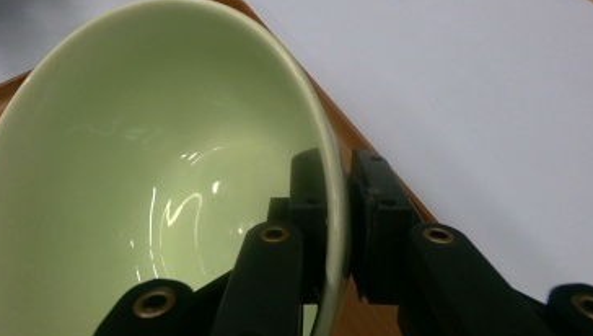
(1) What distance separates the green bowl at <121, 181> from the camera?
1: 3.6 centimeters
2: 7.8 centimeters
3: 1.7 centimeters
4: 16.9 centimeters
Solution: 4
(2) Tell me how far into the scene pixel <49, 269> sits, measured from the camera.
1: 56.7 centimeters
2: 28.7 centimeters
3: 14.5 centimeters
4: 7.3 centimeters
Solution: 3
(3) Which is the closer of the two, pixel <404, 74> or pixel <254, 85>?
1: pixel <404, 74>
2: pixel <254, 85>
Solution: 2
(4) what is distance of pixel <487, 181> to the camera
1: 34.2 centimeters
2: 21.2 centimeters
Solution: 2
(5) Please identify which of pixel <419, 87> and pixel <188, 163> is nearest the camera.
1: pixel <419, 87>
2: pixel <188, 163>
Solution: 2
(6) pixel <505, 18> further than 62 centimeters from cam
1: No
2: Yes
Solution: 1
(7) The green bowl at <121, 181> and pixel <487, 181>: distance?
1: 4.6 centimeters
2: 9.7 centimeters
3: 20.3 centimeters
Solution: 3
